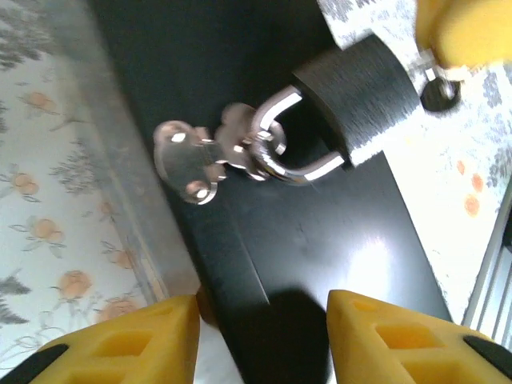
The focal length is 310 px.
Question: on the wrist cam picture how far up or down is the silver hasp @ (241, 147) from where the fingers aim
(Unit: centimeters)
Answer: up: 4.5 centimetres

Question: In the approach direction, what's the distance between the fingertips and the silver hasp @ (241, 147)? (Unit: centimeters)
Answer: ~1.4 centimetres

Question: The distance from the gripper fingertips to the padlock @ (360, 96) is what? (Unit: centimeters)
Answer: ~6.6 centimetres

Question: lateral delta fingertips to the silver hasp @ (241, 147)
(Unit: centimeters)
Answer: left: 0.7 centimetres

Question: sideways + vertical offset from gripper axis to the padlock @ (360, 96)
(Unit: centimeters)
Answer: right: 2.6 centimetres / up: 5.8 centimetres

